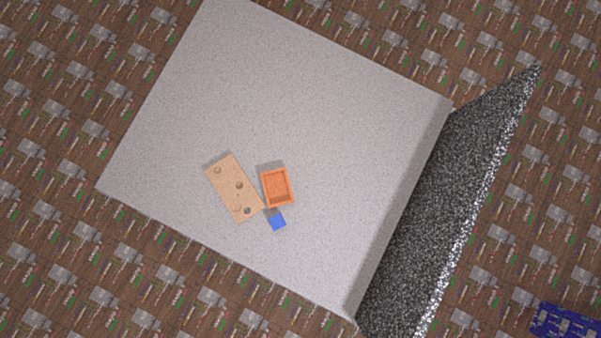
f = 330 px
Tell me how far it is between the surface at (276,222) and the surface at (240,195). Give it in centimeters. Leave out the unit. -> 13.2
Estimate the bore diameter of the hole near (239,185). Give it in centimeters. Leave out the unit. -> 2.2
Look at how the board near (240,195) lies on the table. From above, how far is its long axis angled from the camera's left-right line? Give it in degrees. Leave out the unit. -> 57
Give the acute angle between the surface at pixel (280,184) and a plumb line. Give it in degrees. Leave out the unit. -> 90
